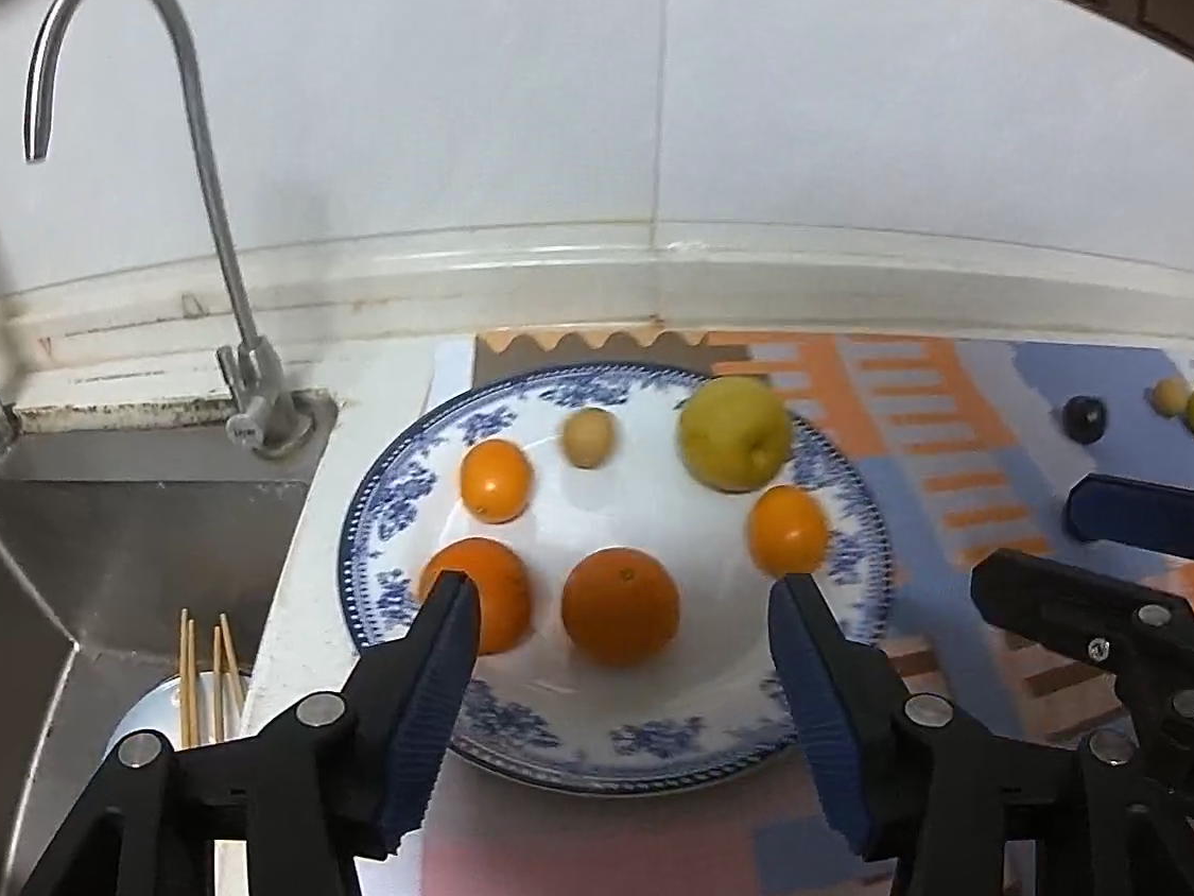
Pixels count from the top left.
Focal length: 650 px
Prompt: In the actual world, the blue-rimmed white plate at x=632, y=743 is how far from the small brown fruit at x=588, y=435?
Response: It's about 13.8 cm.

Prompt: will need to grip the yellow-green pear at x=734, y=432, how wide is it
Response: 5.0 cm, roughly.

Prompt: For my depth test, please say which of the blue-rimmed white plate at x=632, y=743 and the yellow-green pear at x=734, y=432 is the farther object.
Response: The yellow-green pear is the more distant one.

